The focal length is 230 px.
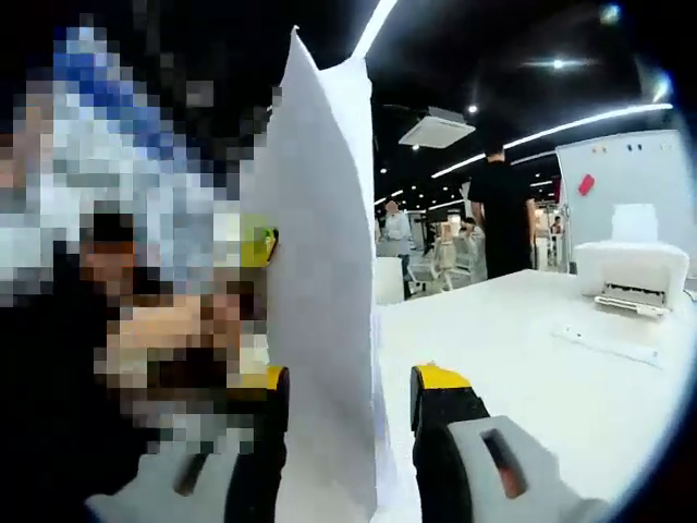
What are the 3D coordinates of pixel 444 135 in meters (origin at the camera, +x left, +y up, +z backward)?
(-1.418, 1.924, -2.798)

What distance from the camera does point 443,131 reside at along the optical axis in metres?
2.664

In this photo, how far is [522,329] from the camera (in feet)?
1.158

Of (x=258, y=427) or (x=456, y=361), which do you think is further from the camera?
(x=456, y=361)

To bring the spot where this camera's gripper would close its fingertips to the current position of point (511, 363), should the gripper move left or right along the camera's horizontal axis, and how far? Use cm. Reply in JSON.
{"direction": "right", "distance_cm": 23.5}

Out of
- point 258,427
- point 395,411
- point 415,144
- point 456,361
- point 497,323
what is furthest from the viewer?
point 415,144

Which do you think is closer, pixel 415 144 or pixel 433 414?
pixel 433 414

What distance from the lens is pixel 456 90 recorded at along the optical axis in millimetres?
2044

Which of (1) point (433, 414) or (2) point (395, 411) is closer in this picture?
(1) point (433, 414)

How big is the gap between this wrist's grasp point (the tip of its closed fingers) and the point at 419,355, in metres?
0.273

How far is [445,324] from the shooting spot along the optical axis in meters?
0.472

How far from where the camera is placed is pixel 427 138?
2945 mm

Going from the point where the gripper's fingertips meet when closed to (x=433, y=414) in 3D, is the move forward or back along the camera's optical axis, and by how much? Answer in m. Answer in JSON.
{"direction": "back", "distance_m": 0.063}

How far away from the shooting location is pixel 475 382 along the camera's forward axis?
245mm

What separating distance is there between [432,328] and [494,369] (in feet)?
0.685

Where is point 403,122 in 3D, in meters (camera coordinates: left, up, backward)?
(-0.787, 2.076, -2.806)

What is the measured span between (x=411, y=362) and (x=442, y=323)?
0.186m

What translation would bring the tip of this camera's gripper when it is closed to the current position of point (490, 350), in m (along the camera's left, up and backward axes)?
(-0.229, -0.089, -0.189)

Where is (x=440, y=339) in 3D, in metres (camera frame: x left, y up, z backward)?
(-0.177, -0.144, -0.405)

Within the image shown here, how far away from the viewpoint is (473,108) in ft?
7.658

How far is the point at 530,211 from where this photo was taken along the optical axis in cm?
94.0

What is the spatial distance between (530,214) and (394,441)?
1302 millimetres

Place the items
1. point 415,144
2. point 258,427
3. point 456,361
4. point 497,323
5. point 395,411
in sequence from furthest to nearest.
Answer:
point 415,144 > point 497,323 > point 456,361 > point 395,411 > point 258,427

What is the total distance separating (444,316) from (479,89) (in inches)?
121.67

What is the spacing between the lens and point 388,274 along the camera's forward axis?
7.052 feet

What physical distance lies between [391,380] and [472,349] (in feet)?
0.522

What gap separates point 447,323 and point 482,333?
0.105m
